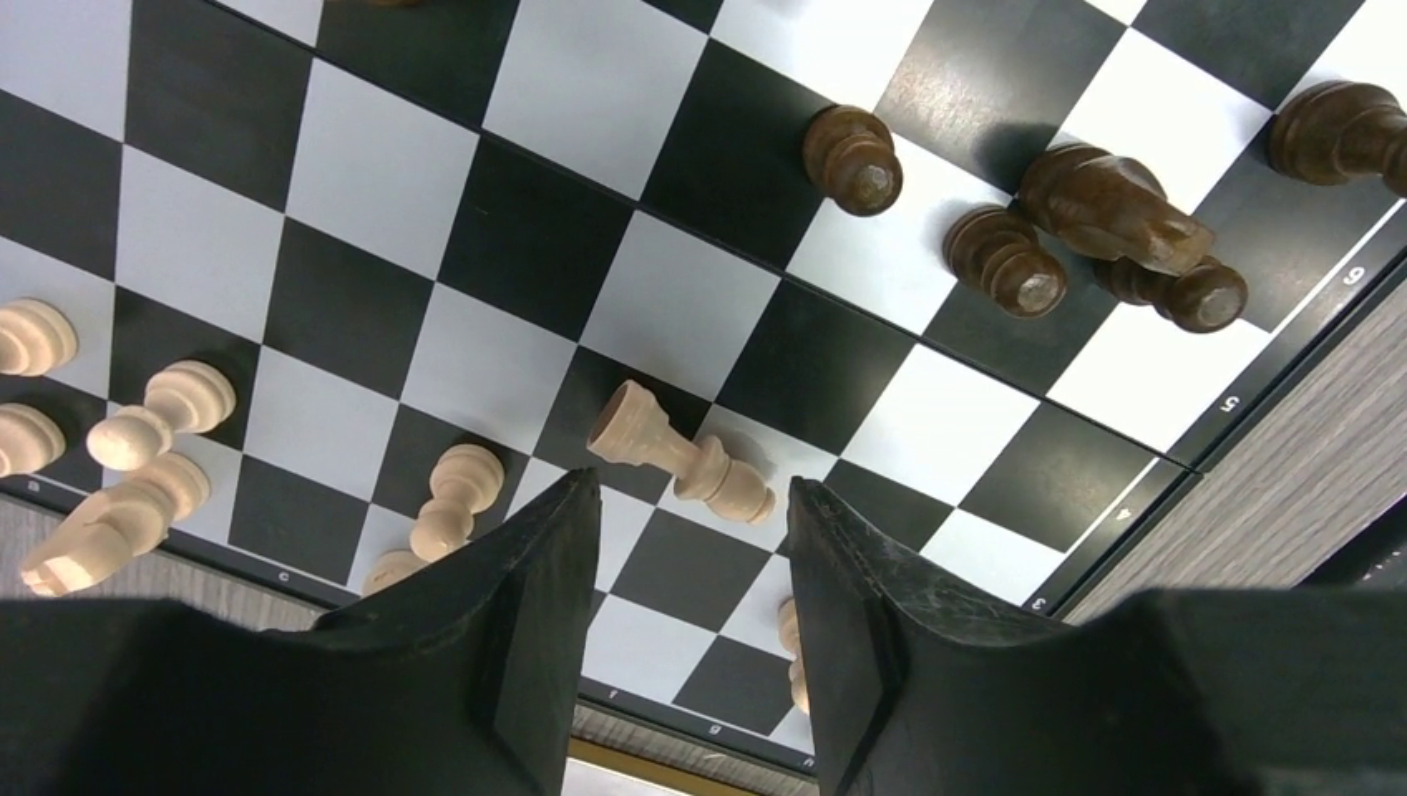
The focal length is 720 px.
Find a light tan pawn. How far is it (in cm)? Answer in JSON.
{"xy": [637, 440], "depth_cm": 14.6}
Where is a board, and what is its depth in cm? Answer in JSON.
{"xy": [457, 211], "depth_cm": 14.0}
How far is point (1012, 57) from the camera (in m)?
0.123
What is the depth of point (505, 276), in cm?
14.6
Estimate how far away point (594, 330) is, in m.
0.151
